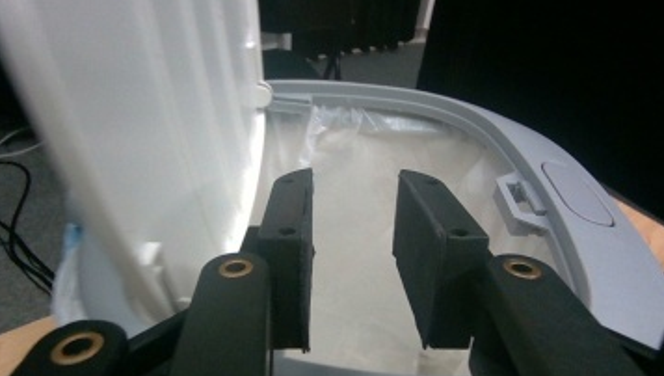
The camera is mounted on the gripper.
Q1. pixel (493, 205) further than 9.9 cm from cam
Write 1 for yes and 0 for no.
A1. 1

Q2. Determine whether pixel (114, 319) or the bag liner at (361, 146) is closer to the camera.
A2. Of the bag liner at (361, 146) and pixel (114, 319), the one nearer the lens is pixel (114, 319).

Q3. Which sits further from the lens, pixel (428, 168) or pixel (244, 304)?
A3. For pixel (244, 304) versus pixel (428, 168), the deeper object is pixel (428, 168).

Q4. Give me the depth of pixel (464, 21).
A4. In camera coordinates, pixel (464, 21) has a depth of 136.6 cm.

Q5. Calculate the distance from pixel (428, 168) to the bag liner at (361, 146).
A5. The vector from pixel (428, 168) to the bag liner at (361, 146) has a length of 4.3 cm.

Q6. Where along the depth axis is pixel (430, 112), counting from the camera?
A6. Looking through the camera, pixel (430, 112) is about 23.8 cm away.

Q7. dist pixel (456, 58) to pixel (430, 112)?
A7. The segment joining pixel (456, 58) and pixel (430, 112) has a length of 133.1 cm.

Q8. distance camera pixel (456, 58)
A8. As far as I can tell, pixel (456, 58) is 144.4 cm from the camera.

